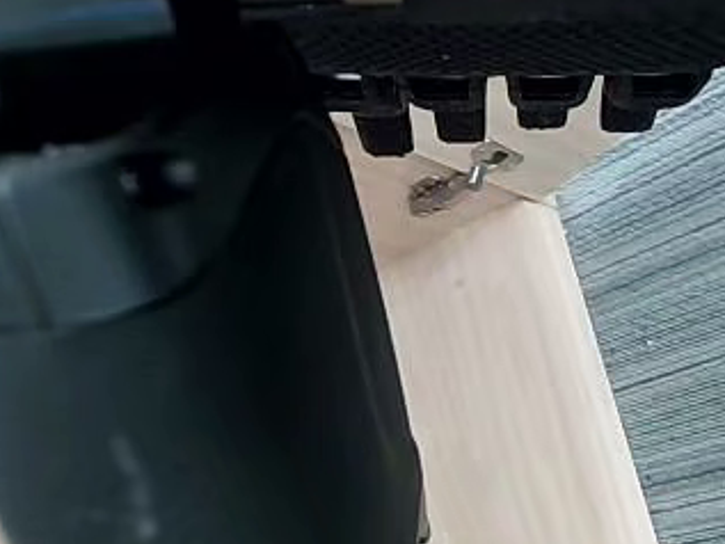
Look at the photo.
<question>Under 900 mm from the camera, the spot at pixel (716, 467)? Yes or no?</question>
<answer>yes</answer>
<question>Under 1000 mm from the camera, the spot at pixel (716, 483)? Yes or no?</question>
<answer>yes</answer>
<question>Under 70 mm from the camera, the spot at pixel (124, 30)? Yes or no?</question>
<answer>yes</answer>
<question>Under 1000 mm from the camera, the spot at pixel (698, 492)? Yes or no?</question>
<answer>yes</answer>
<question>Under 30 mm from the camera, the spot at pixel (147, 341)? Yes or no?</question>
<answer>no</answer>
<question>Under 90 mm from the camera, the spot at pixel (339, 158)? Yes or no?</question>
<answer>yes</answer>
